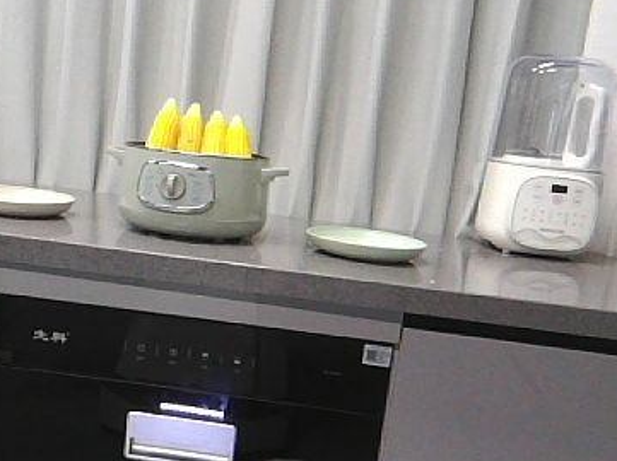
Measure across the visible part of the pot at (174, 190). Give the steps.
Physical size ~ 23.0 cm
Opposite edges: (119, 184), (265, 201)
Size in the image = sqrt((265 - 119)**2 + (201 - 184)**2) = 147 px
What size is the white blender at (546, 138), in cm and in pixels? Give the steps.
Physical size ~ 35.5 cm
Opposite edges: (531, 254), (558, 59)
Size in the image = sqrt((558 - 531)**2 + (254 - 59)**2) = 197 px
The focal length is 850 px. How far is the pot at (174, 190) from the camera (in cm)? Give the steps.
Depth = focal length * physical size / size in the image = 850 * 23.0 / 147 = 133.0 cm
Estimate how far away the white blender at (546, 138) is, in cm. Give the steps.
Depth = focal length * physical size / size in the image = 850 * 35.5 / 197 = 153.2 cm
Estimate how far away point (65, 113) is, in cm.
178.1
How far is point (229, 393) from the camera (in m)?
1.248
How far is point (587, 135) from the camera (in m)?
1.572
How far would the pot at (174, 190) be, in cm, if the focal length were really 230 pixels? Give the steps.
Depth = focal length * physical size / size in the image = 230 * 23.0 / 147 = 36.0 cm
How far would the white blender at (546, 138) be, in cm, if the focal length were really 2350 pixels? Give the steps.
Depth = focal length * physical size / size in the image = 2350 * 35.5 / 197 = 423.5 cm
